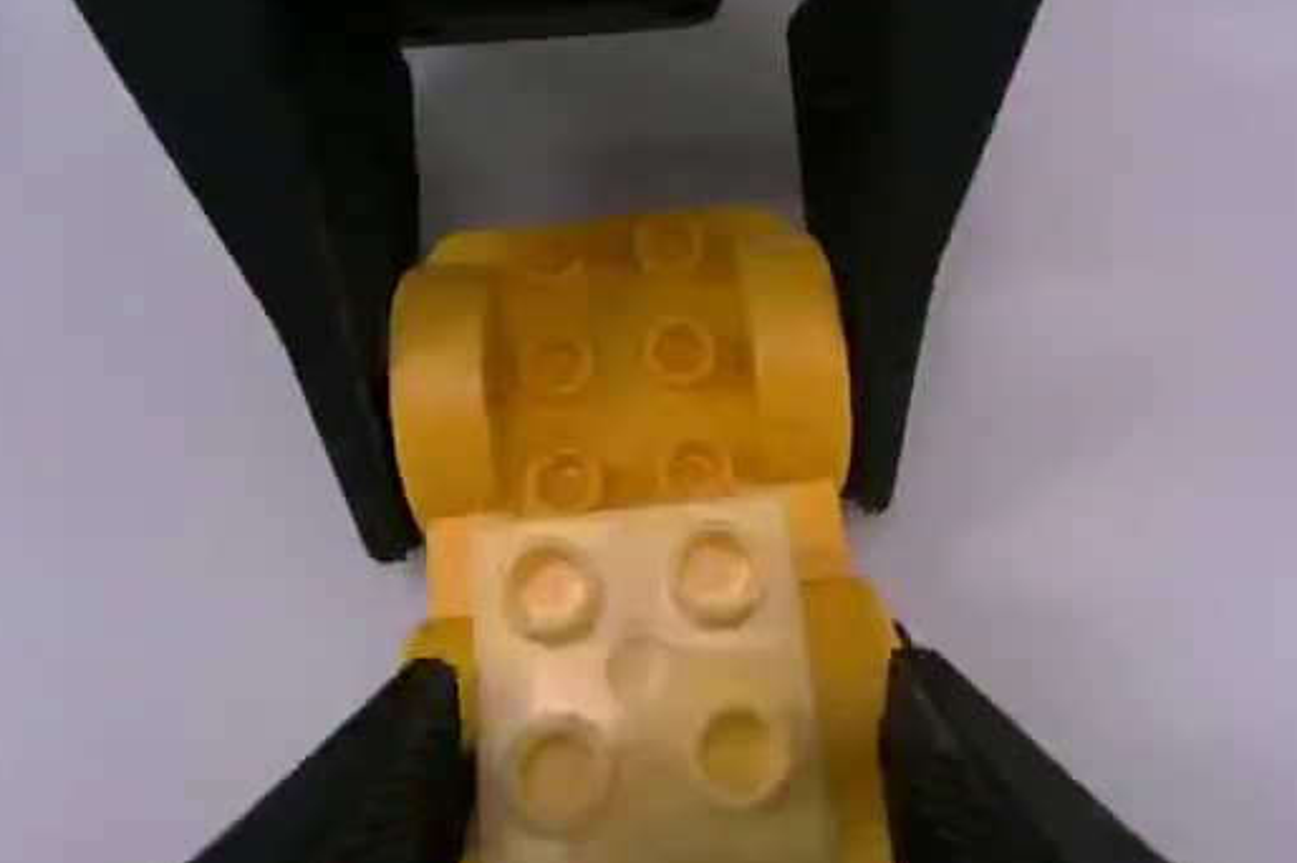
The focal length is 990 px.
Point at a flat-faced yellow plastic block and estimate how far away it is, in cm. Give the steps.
Position in the image: (654, 808)
Opposite edges: (479, 744), (816, 716)
Span in the image = sqrt((816 - 479)**2 + (744 - 716)**2) = 338 px
Real span ~ 3.4 cm
Depth = focal length * real span / span in the image = 990 * 3.4 / 338 = 10.0 cm
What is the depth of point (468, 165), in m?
0.170
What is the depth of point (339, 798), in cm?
6.6
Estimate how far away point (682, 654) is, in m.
0.098
